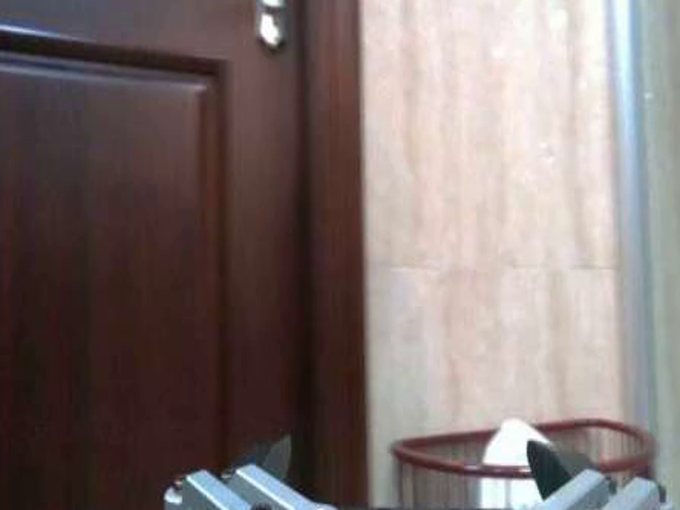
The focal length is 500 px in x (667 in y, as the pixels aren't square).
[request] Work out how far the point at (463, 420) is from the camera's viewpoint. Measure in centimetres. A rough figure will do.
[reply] 74 cm.
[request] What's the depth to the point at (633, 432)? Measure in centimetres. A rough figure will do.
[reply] 70 cm.
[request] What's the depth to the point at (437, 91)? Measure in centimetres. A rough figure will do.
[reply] 79 cm.
